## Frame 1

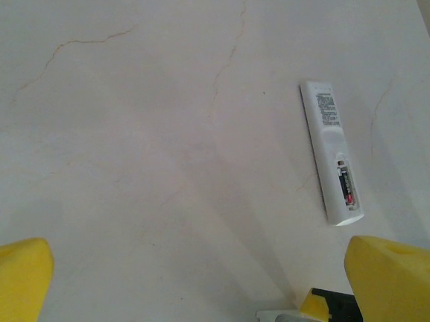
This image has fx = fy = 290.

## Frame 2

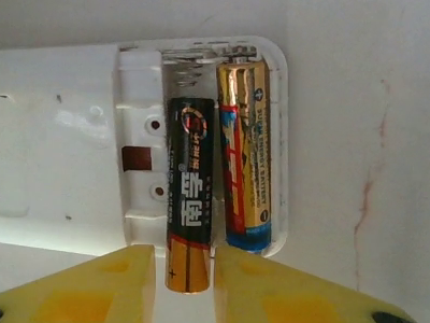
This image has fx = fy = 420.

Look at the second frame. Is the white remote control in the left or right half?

left

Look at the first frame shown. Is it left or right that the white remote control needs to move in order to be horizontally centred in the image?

left

